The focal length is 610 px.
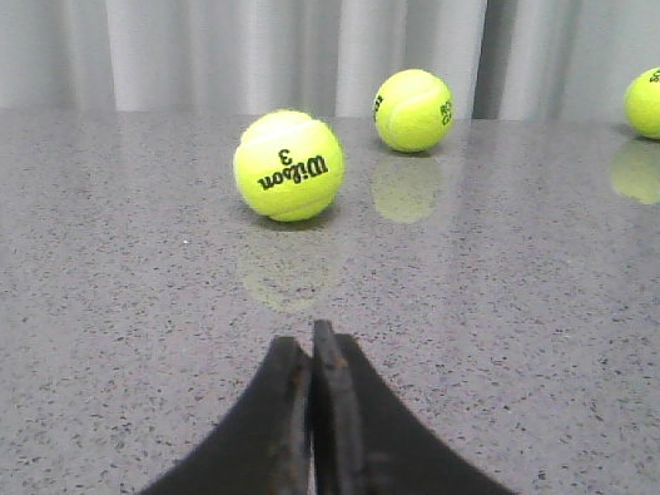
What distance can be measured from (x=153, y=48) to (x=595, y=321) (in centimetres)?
49.9

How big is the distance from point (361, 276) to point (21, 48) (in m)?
0.49

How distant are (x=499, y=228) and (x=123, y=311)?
227 mm

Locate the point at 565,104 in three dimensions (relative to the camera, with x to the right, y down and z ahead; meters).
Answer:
(0.250, -0.152, 0.664)

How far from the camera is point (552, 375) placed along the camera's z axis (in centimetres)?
25.2

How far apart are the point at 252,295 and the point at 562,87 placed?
496mm

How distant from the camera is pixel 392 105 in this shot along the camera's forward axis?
49.8 centimetres

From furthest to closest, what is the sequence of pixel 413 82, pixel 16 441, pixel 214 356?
pixel 413 82 > pixel 214 356 > pixel 16 441

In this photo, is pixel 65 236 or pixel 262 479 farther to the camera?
pixel 65 236

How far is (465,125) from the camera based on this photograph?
1.996ft

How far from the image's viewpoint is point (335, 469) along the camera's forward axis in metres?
0.09

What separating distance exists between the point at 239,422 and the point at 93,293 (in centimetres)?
23.5

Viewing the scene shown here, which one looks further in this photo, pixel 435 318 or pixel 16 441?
pixel 435 318

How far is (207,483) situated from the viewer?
70mm

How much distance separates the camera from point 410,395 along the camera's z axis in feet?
0.78

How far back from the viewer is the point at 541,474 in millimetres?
205

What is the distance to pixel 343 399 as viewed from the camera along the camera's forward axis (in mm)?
93

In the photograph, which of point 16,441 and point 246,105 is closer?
point 16,441

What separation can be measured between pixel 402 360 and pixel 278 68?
0.44 meters

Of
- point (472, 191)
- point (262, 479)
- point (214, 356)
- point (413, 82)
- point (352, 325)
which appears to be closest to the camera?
point (262, 479)

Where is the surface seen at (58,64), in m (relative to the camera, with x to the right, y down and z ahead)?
(-0.282, -0.190, 0.629)

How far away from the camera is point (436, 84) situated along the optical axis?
1.631 ft

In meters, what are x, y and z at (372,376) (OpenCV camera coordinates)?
(0.007, 0.021, 0.102)
